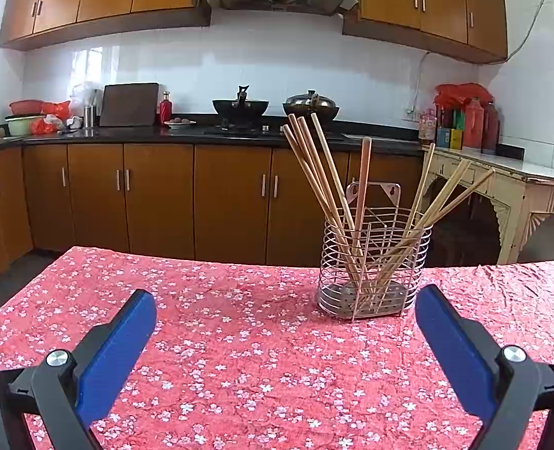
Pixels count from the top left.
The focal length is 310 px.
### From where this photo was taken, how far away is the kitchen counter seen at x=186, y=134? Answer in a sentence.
The range from the camera to the kitchen counter seen at x=186, y=134 is 1.45 m.

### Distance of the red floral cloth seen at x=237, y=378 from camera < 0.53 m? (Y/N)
Y

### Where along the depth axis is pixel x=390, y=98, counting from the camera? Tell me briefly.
The range from the camera to pixel x=390, y=98 is 1.90 m.

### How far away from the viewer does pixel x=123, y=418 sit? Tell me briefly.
The camera depth at pixel x=123, y=418 is 0.22 m.

